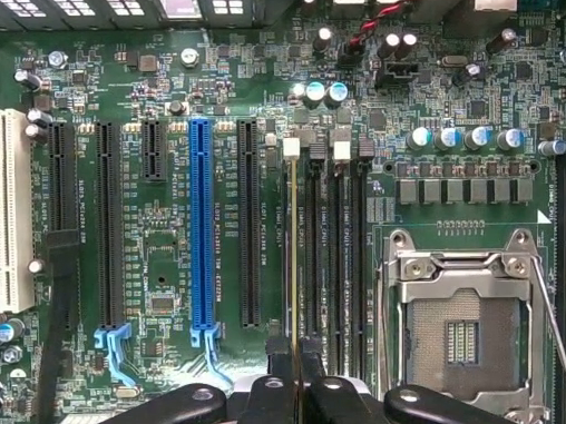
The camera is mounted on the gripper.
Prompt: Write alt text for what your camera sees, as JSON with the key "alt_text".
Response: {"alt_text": "A robot's black gripper over a computer motherboard with expansion slots, memory slots and a metal processor socket."}

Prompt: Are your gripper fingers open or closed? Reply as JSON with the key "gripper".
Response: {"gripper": "closed"}

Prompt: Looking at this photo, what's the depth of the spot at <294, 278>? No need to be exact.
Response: 18 cm

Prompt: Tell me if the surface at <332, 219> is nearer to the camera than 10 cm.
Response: no

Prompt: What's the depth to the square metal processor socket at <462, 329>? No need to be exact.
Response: 20 cm

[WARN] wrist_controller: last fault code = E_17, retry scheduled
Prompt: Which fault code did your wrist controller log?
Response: E_17

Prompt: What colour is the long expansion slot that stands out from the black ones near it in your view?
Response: Blue

